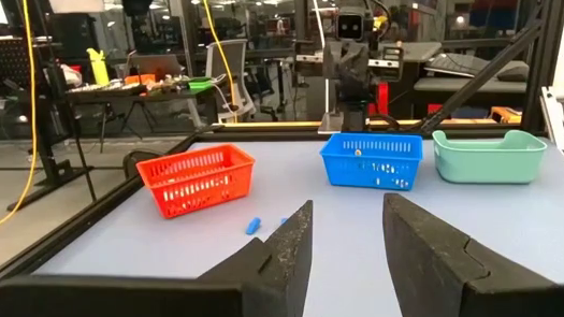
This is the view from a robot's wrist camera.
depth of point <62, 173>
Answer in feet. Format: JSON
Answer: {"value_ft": 9.4}
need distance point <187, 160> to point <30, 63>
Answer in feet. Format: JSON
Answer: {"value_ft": 6.2}
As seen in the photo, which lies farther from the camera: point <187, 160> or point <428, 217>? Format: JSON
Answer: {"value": "point <187, 160>"}
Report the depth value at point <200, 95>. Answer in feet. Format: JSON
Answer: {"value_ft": 7.2}
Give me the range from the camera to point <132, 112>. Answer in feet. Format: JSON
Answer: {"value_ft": 12.3}
